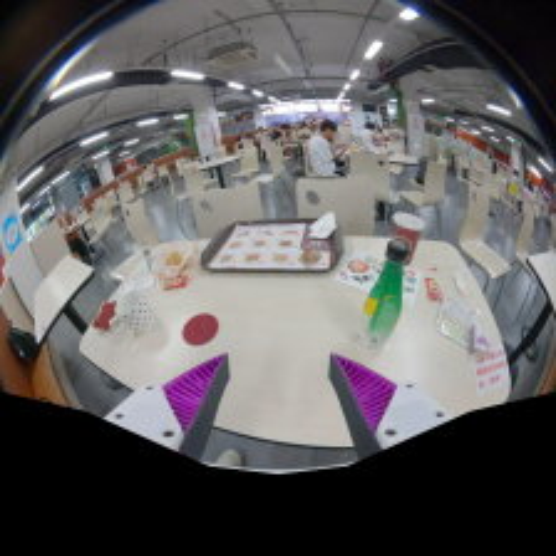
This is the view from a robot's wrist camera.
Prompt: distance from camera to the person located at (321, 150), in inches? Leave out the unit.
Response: 85

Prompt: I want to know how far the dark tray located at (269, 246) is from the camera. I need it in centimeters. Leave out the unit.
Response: 66

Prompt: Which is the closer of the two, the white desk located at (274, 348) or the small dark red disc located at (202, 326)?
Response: white desk

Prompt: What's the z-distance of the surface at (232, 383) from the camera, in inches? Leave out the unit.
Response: 14

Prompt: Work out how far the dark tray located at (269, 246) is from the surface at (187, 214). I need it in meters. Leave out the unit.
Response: 3.18

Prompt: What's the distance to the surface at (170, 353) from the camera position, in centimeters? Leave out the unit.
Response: 41

